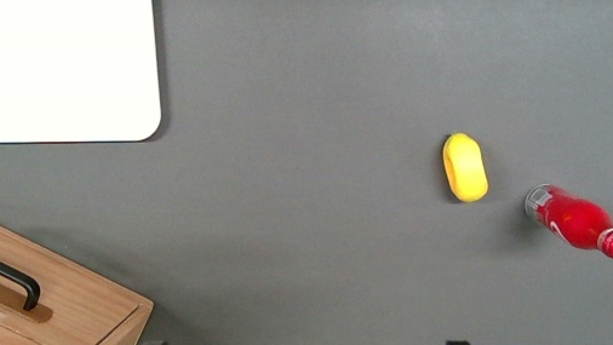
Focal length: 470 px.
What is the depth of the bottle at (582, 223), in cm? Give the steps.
True size ≈ 4.9 cm
Edge pixels: (571, 245), (592, 204)
Size in pixels = sqrt((592 - 571)^2 + (245 - 204)^2) = 46 px
Depth = focal length * true size / size in pixels = 470 * 4.9 / 46 = 50.1 cm
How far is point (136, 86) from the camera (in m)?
0.590
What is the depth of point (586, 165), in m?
0.599
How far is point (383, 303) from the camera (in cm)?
63.8
